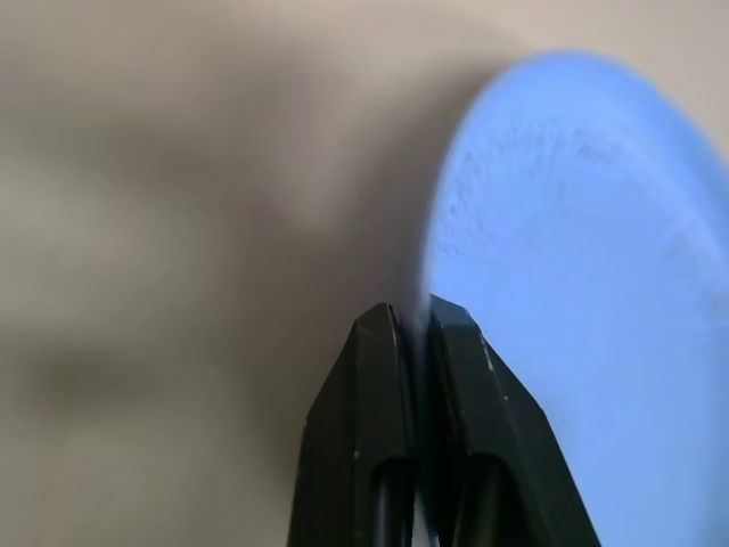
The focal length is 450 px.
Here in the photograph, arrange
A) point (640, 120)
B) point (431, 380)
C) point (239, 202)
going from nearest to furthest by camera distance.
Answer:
1. point (431, 380)
2. point (239, 202)
3. point (640, 120)

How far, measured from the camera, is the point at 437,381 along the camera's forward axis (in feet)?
0.23

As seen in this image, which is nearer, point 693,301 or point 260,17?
point 260,17

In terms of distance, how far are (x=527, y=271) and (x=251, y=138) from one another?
86mm

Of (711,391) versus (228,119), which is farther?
(711,391)

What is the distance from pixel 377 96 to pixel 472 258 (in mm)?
59

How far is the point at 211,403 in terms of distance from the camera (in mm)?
97

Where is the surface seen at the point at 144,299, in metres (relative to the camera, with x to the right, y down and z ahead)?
(-0.047, 0.006, 0.098)

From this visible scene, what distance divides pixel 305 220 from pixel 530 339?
0.232 feet

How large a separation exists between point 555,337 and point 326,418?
0.09 m

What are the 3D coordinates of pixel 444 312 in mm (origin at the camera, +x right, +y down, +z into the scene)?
(15, 7, 79)

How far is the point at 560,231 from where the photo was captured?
145 mm

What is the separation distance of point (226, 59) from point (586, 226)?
0.13 meters

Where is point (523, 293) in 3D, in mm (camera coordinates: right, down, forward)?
(47, 6, 129)

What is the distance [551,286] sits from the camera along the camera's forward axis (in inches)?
5.38

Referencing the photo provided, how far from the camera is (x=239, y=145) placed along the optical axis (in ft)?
0.38

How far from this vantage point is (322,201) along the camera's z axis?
4.75 inches

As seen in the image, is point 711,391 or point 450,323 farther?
point 711,391

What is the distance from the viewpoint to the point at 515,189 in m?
0.14

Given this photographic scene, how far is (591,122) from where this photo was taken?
157 millimetres

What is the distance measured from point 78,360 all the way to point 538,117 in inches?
5.59

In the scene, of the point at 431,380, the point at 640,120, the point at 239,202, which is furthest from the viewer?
the point at 640,120

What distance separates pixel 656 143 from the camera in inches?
6.82
